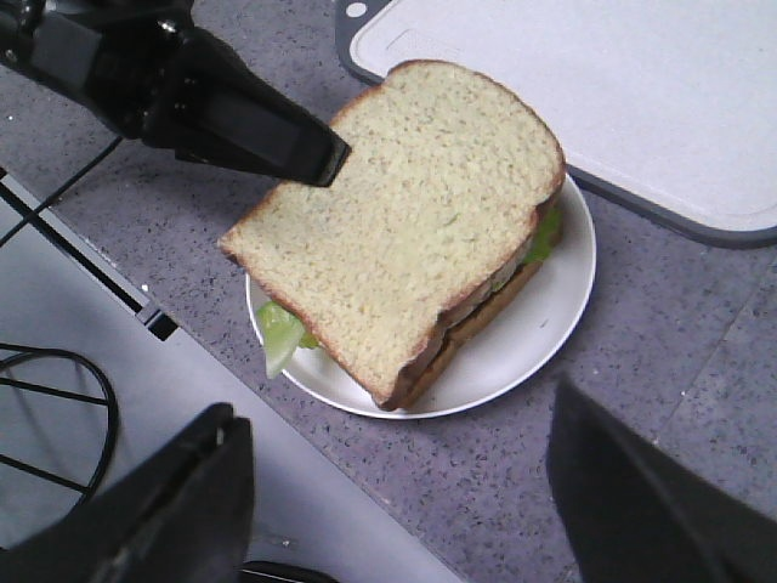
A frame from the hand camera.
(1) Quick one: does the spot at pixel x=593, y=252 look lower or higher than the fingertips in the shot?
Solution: Higher.
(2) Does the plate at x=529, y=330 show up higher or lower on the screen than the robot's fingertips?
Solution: Higher.
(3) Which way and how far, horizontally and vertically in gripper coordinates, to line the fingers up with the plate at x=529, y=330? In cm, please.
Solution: Right by 6.7 cm, down by 5.6 cm.
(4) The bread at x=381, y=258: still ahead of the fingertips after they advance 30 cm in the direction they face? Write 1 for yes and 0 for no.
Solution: 0
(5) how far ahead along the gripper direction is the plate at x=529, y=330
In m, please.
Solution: 0.167 m.
